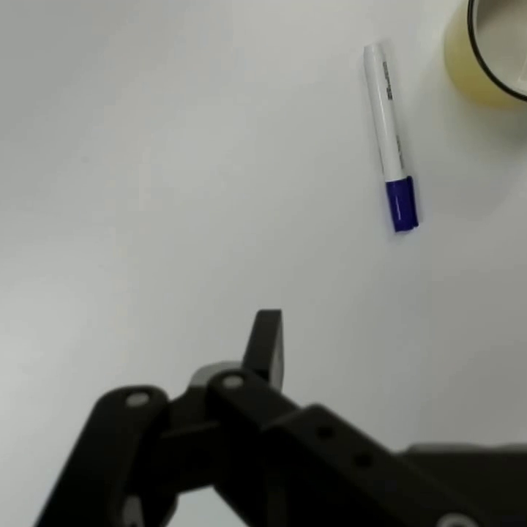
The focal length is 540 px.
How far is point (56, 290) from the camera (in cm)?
41.1
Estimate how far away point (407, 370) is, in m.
0.430
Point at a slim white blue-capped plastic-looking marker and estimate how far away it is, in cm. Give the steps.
Location: (400, 184)
Opposite edges: (374, 43), (407, 229)
Size in pixels = √((407 − 374)² + (229 − 43)²) = 189 px
Physical size ≈ 13.3 cm
Distance = focal length × physical size ÷ size in pixels = 540 × 13.3 ÷ 189 = 38.0 cm
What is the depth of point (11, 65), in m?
0.378
